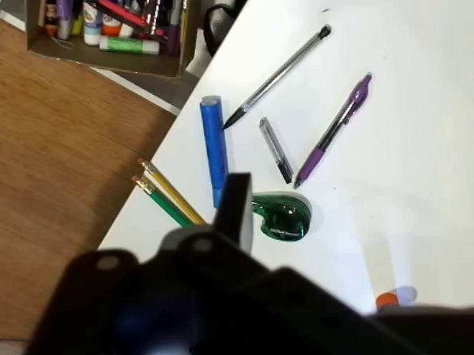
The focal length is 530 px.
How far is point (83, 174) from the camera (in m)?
1.411
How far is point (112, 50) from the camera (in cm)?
74.7
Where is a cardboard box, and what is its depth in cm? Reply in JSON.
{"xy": [139, 64], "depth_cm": 72.8}
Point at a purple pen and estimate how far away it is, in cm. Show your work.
Pixel: (360, 91)
Edge pixels: (296, 188), (371, 76)
Size in pixels = √((371 - 296)² + (188 - 76)²) = 135 px
Actual size ≈ 13.7 cm
Depth = focal length · actual size / size in pixels = 530 · 13.7 / 135 = 53.8 cm
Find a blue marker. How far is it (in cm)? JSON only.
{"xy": [210, 105], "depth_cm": 49.9}
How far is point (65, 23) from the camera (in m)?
0.709
